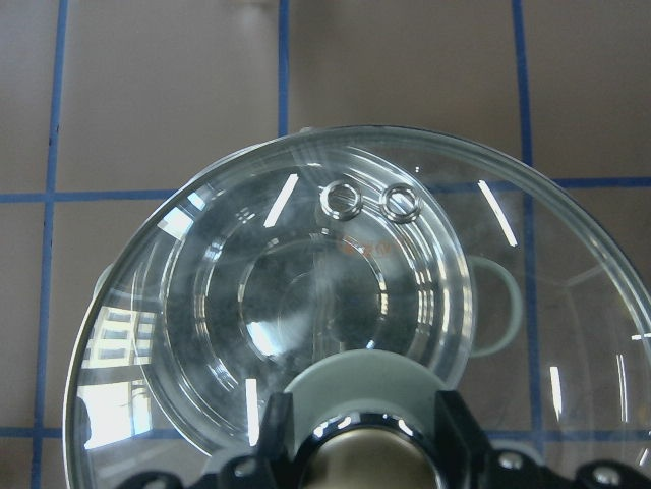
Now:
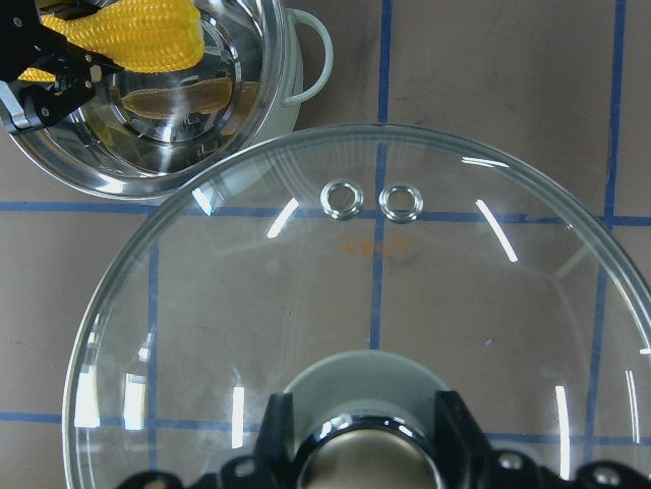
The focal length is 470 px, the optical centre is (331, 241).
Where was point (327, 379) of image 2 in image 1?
moved
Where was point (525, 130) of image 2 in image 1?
out of view
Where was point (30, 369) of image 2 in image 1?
out of view
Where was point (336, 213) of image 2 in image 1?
moved
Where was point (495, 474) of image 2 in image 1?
on the gripper
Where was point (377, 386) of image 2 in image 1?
moved
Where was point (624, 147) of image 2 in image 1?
out of view
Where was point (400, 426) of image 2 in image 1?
moved
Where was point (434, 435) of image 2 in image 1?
on the gripper
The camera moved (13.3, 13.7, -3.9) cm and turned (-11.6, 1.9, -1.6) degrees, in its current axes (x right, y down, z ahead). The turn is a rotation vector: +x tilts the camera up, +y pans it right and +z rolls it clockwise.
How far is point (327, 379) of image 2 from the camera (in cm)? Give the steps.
Match in image 1: it moved, so can't triangulate
Depth ≈ 15.1 cm
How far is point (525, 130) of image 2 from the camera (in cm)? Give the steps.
Match in image 1: out of view, so can't triangulate
Depth ≈ 47.8 cm
